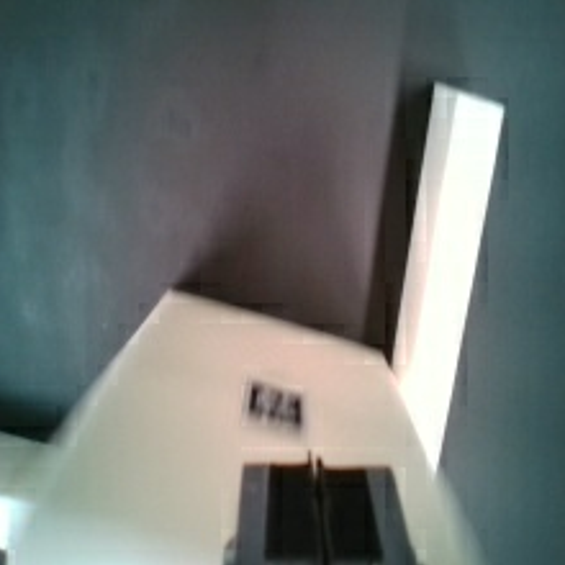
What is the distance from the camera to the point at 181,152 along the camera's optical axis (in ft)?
0.68

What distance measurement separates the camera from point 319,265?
0.709 feet

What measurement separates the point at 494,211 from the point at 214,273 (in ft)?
0.48

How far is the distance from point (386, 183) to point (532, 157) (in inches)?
2.87

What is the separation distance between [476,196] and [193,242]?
0.450 ft

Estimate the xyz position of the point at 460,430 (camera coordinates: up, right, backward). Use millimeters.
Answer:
(-48, 103, -233)

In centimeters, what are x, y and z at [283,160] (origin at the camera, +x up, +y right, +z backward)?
(3.5, 0.1, -20.6)

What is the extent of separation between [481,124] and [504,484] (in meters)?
0.13

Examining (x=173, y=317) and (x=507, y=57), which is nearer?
(x=173, y=317)

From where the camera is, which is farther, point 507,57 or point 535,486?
point 535,486

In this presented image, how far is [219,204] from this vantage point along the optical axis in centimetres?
21.1

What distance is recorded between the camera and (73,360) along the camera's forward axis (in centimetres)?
23.1

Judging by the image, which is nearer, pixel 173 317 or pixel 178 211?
pixel 173 317

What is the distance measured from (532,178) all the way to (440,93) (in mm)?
59

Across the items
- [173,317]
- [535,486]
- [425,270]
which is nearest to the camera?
[173,317]

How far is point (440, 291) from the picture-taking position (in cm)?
18.5

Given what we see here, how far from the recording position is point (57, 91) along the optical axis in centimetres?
20.3

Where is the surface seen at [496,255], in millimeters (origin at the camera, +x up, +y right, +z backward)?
(8, 113, -213)

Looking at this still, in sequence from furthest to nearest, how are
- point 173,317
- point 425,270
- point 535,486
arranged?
point 535,486 > point 425,270 > point 173,317

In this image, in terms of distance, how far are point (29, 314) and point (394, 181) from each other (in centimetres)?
20.1

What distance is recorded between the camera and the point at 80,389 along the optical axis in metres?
0.23

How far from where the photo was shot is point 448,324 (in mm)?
188

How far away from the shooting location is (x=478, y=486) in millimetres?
240
